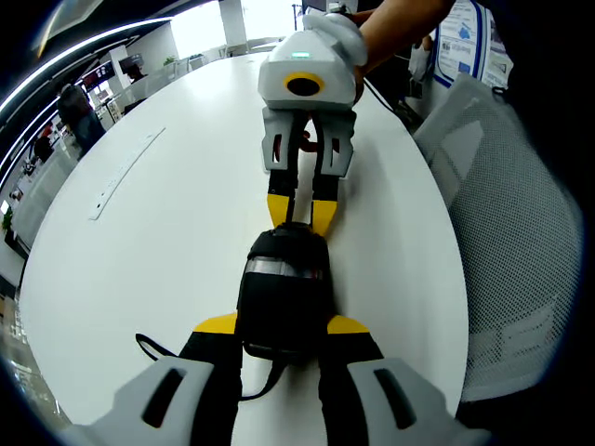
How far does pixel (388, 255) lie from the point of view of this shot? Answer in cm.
around 17.9 centimetres
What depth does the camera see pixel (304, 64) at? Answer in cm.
around 9.2 centimetres
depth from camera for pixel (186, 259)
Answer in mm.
around 187 millimetres
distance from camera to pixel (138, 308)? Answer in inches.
around 6.1 inches
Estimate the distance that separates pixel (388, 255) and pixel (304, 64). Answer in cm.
around 18.0 centimetres
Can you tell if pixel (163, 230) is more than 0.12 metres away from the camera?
yes
